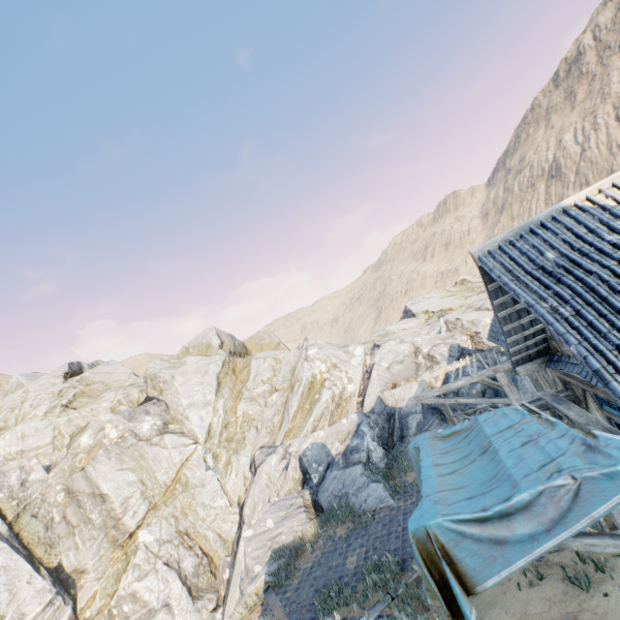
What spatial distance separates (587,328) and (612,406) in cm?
206

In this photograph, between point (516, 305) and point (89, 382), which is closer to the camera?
point (516, 305)

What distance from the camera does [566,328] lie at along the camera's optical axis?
430 centimetres

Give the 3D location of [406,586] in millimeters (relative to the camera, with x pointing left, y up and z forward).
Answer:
(-2349, -6740, 7555)

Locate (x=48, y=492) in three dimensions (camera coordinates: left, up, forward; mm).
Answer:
(16817, -11763, 19969)

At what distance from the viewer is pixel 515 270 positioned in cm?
516

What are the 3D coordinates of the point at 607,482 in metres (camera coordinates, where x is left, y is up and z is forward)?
(-3.77, -2.19, 3.92)

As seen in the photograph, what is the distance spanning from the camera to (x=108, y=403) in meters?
23.8

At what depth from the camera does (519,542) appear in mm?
4207

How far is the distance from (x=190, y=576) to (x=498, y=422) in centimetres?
1918

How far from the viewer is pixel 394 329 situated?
2850 centimetres

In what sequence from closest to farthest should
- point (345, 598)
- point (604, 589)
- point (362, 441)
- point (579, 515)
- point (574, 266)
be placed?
point (579, 515), point (574, 266), point (604, 589), point (345, 598), point (362, 441)

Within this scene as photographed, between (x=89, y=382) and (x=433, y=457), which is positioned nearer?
(x=433, y=457)

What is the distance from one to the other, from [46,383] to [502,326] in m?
32.8

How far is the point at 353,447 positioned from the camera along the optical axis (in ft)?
50.3

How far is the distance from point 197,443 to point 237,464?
10.3 feet

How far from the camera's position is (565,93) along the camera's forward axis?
69.8m

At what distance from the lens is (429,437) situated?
24.1 feet

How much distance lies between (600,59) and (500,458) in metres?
95.2

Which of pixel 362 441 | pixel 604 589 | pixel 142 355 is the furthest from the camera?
pixel 142 355

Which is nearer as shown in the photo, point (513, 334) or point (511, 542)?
point (511, 542)

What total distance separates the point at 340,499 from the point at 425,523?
9647 millimetres

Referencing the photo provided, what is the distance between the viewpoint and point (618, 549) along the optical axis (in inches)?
159
